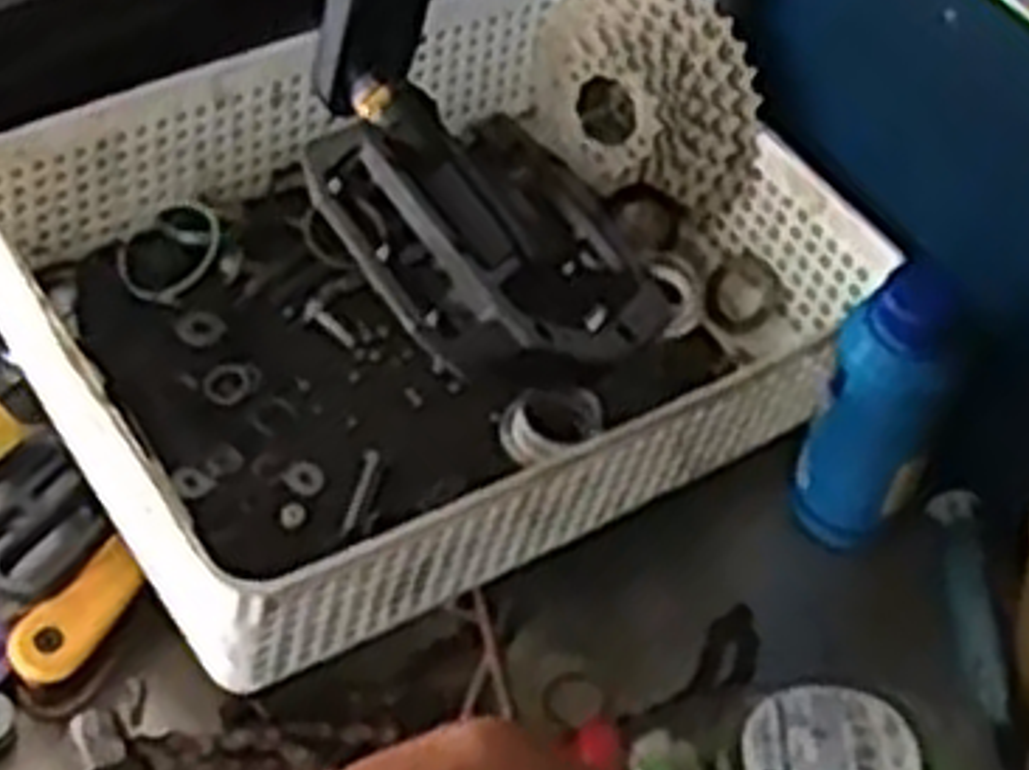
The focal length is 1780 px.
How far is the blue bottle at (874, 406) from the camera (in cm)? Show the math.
Endpoints: (928, 263), (833, 550)
True size ≈ 12.2 cm
Apparent size = √((928 − 833)² + (550 − 263)²) = 302 px
Depth = focal length × true size / apparent size = 1780 × 12.2 / 302 = 71.9 cm
